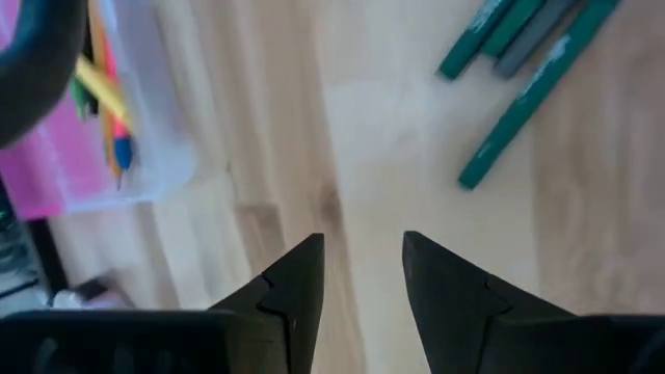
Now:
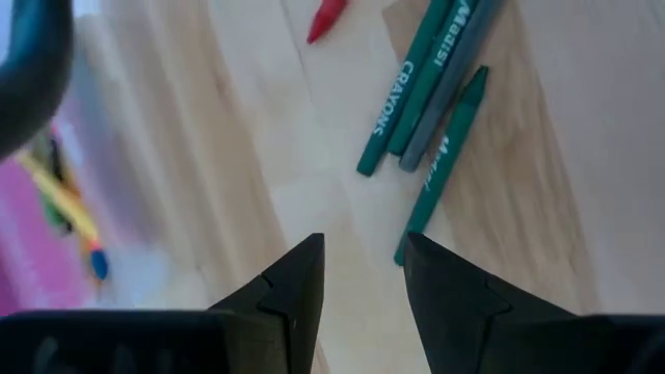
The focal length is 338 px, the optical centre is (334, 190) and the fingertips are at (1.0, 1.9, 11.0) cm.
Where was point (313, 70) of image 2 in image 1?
out of view
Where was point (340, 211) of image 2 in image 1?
[404, 120]
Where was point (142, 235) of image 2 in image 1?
[174, 124]
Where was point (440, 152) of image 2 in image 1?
[549, 58]
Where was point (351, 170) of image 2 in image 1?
[428, 74]
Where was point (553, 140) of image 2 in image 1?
out of view
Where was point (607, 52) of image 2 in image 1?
out of view
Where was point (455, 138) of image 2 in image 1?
[578, 39]
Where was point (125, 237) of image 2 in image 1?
[156, 124]
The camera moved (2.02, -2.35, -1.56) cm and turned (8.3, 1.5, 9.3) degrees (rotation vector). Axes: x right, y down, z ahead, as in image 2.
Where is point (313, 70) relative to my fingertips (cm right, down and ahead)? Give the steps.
Match in image 1: out of view, so can't triangulate
Depth ≈ 15.7 cm
Right of the camera = (x − centre x) × depth / focal length = (313 − 334) × 15.7 / 338 = -1.0 cm
Down from the camera = (y − centre y) × depth / focal length = (70 − 190) × 15.7 / 338 = -5.6 cm
From the fingertips = (right, down, depth) − fingertips = (-1.0, -5.6, 15.7) − (1.0, 1.9, 11.0) = (-2.0, -7.5, 4.7) cm
Between the fingers? no
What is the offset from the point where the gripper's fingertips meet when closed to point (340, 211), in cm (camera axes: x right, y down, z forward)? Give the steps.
Match in image 1: (404, 120)
Lens distortion: small
Corrected for the turn = (404, 120) rotated by (-8.3, -1.5, -9.3) degrees = (385, 161)
Shift in y = 161 − 211 = -50 px
Pixels from centre = 161 − 190 = -29 px
Depth = (focal length × move down − pixels from centre × move ahead) / shift = (338 × (-2.35) − (-29) × (-1.56)) / (-50) = (-794.3 − 45.24) / (-50) = -839.54 / (-50) = 16.8 cm
Right of the camera = (x − centre x) × depth / focal length = (340 − 334) × 16.8 / 338 = 0.3 cm
Down from the camera = (y − centre y) × depth / focal length = (211 − 190) × 16.8 / 338 = 1.0 cm
From the fingertips = (right, down, depth) − fingertips = (0.3, 1.0, 16.8) − (1.0, 1.9, 11.0) = (-0.7, -0.9, 5.8) cm
Between the fingers? no
